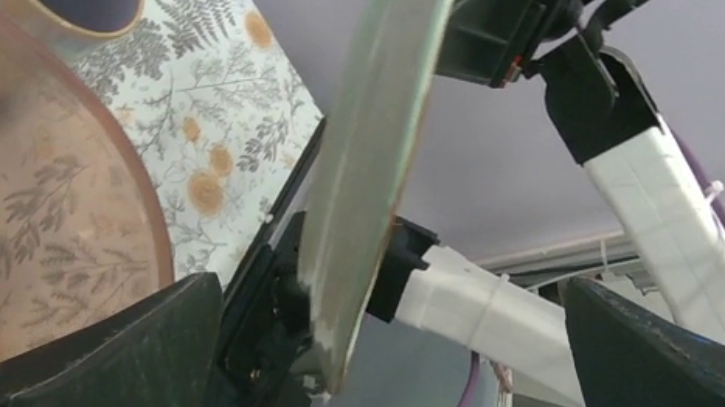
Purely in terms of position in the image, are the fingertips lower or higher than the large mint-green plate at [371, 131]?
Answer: Lower.
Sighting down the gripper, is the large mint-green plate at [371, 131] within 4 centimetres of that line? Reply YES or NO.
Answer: YES.
